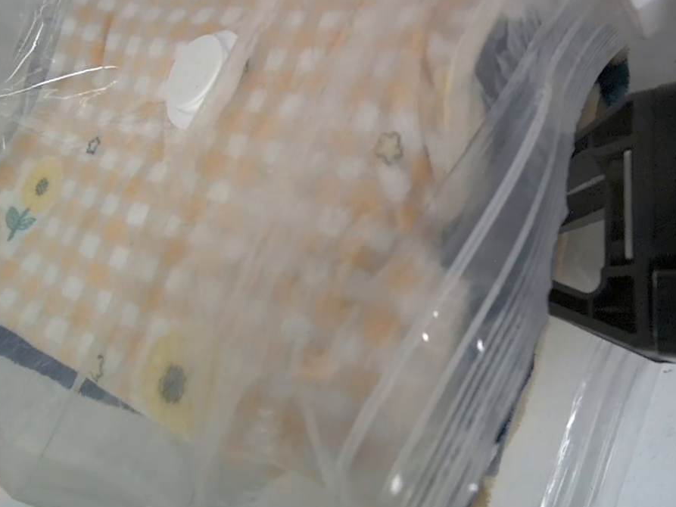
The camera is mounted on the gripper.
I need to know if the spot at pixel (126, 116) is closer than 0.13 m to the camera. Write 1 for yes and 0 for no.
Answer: 0
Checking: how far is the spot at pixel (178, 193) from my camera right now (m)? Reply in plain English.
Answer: In this image, the depth of the spot at pixel (178, 193) is roughly 0.264 m.
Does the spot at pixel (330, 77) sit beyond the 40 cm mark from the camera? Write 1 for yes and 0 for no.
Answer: 0
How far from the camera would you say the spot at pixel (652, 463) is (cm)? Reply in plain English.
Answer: Looking through the camera, the spot at pixel (652, 463) is about 21.8 cm away.
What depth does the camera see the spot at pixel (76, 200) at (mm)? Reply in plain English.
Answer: In this image, the depth of the spot at pixel (76, 200) is roughly 303 mm.
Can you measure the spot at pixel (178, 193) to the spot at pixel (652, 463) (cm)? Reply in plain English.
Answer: Between the spot at pixel (178, 193) and the spot at pixel (652, 463), the distance is 25.6 cm.
